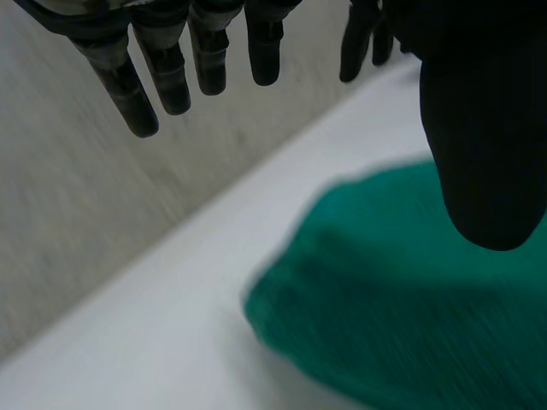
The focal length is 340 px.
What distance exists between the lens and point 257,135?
73.3cm

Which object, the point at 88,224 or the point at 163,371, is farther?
the point at 88,224

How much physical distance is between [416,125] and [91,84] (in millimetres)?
529

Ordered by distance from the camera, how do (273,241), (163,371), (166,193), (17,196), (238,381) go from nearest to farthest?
(238,381), (163,371), (273,241), (17,196), (166,193)

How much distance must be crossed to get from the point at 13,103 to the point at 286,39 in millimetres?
537

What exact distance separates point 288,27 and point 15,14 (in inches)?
19.71

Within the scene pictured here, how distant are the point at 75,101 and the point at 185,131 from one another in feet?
0.627

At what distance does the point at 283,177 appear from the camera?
1.791 feet

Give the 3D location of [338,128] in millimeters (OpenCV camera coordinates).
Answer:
(117, -146, 616)

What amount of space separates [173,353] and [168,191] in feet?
1.345

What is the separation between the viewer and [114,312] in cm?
45.4

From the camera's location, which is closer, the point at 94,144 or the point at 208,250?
the point at 208,250

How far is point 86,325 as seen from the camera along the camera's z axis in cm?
47.4

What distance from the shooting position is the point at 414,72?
26.29 inches

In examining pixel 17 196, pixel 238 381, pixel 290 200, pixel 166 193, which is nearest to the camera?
pixel 238 381

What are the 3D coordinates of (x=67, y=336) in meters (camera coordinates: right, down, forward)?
(-0.295, 0.185, 0.475)

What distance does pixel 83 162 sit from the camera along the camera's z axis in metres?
0.578

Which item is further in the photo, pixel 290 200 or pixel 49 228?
pixel 49 228

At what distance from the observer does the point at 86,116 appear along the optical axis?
57.4cm

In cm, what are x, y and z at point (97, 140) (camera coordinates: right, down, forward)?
(-31.0, -11.9, 58.6)

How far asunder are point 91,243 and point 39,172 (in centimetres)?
14.4

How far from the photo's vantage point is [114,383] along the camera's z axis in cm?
29.9

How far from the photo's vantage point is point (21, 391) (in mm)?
401
